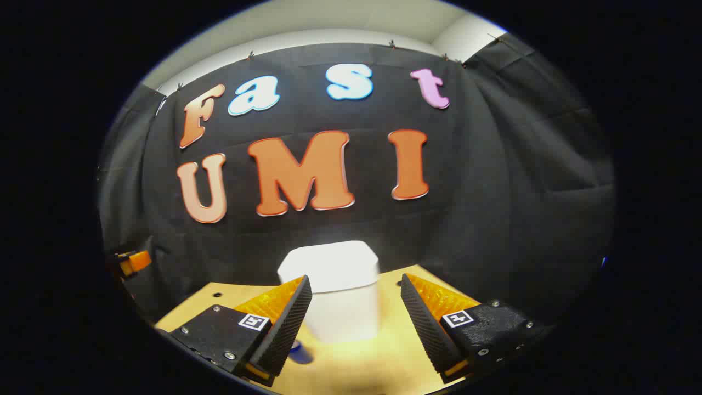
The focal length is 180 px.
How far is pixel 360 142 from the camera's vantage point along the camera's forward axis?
0.58m

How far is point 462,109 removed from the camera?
59.6cm

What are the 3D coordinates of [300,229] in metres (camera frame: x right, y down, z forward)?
(-0.188, 0.114, 0.615)

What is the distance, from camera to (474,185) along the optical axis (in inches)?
24.35

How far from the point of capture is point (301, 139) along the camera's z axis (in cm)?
54.9

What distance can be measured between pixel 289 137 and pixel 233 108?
0.31 metres

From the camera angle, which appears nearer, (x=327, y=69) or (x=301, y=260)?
(x=301, y=260)

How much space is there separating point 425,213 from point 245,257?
788 millimetres

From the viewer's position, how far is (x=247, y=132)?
0.51 metres

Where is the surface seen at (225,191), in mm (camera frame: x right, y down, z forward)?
(-478, -44, 535)

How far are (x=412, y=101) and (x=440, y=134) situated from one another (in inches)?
7.83

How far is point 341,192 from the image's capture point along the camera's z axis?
24.00 inches

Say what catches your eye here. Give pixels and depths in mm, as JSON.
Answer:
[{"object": "booth wall", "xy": [493, 192], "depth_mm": 551}, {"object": "garbage bin", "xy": [339, 290], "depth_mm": 272}]

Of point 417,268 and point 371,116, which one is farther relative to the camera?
point 417,268

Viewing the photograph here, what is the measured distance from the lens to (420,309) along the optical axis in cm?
8.2

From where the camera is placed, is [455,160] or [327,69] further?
[455,160]

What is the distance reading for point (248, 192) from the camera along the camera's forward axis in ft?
1.82

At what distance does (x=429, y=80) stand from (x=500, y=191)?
2.092 feet
